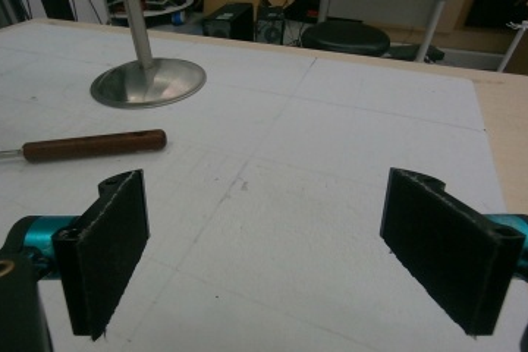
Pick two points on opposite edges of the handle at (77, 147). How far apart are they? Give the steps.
True span ≈ 12.8 cm
Endpoints: (22, 153), (167, 138)
Span in pixels = sqrt((167 - 22)^2 + (153 - 138)^2) = 146 px
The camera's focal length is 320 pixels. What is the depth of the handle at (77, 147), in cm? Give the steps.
Distance from the camera = focal length * true span / span in pixels = 320 * 12.8 / 146 = 28.1 cm
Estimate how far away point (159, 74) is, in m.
0.405
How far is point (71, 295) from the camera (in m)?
0.067
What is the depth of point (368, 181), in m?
0.256
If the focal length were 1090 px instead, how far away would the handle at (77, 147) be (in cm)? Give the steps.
Distance from the camera = focal length * true span / span in pixels = 1090 * 12.8 / 146 = 95.6 cm
